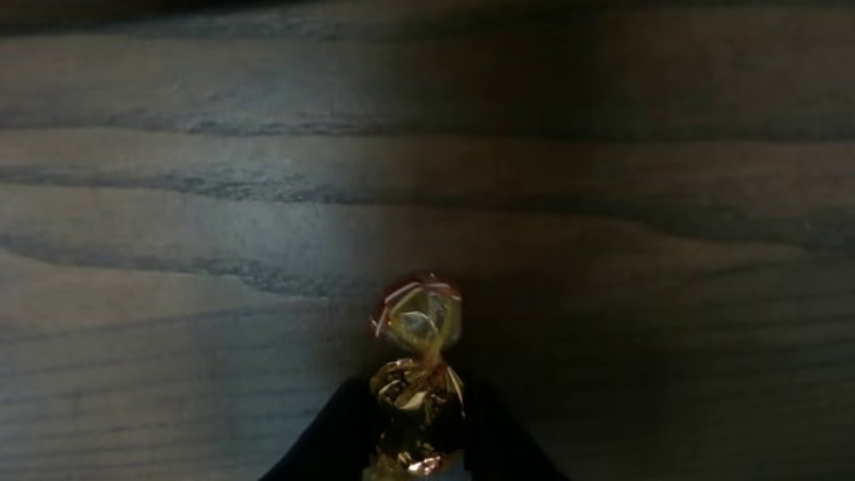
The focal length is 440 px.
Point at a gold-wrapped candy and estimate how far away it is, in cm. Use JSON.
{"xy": [417, 385], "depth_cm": 8.8}
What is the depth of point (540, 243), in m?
0.091
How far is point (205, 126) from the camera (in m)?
0.087
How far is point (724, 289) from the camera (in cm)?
9.2
